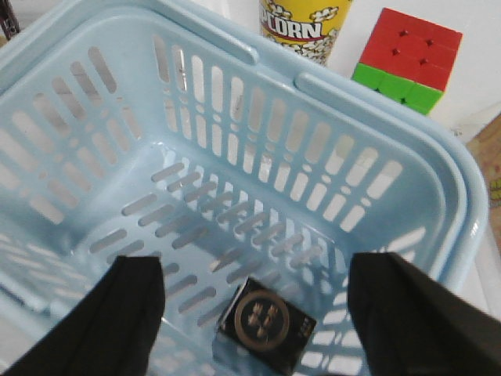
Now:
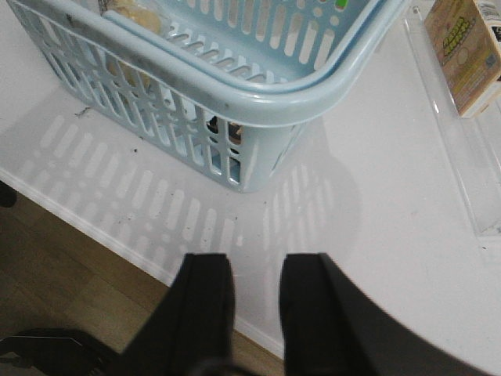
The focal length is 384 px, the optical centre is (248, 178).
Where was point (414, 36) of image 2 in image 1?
hidden
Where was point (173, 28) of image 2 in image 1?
[183, 166]
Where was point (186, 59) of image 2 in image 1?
out of view
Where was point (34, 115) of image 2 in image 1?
hidden
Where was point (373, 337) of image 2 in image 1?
on the gripper
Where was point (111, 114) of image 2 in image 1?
hidden
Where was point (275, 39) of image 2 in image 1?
[296, 191]
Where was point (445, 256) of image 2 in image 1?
out of view
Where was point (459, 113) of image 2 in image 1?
out of view
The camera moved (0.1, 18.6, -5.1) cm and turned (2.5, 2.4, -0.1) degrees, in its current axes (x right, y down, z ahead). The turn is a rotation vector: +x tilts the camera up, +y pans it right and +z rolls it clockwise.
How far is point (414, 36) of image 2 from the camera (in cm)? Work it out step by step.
Match in image 1: hidden, so can't triangulate
Estimated depth ~ 50.6 cm
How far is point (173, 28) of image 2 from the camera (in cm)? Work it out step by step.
Match in image 1: (183, 166)
Lens distortion: small
With the camera's turn undone = (183, 166) rotated by (-2.5, -2.4, 0.1) degrees = (166, 183)
Shift in y = 183 - 28 = 155 px
Pixels from centre = 183 - 178 = 5 px
Depth = (focal length * move down - pixels from centre * move ahead) / shift = (384 * 18.6 - 5 * (-5.1)) / 155 = (7142.4 - (-25.5)) / 155 = 7167.9 / 155 = 46.2 cm
